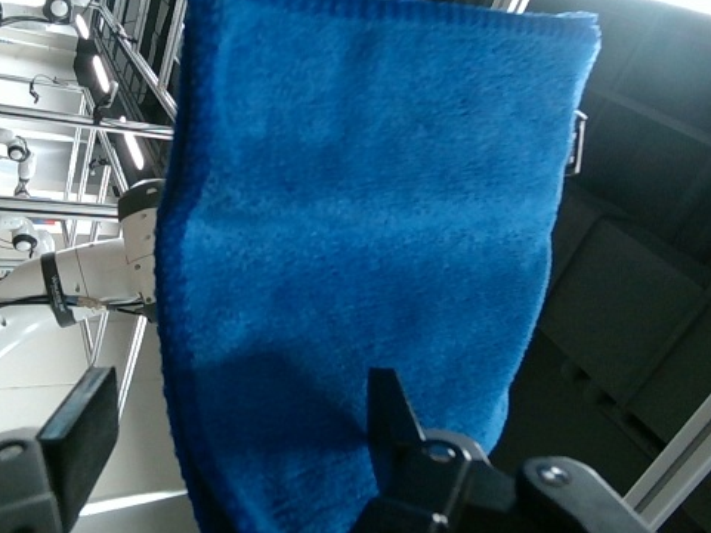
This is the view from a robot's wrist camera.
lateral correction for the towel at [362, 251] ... right
